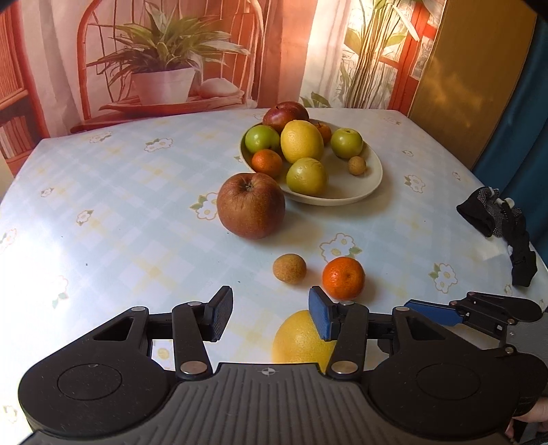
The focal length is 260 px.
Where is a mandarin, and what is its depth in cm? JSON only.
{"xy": [344, 277], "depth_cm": 20.4}
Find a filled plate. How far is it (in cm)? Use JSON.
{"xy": [372, 187], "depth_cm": 30.4}
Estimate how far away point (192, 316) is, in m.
0.089
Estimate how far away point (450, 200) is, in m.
0.341
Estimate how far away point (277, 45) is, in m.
0.458
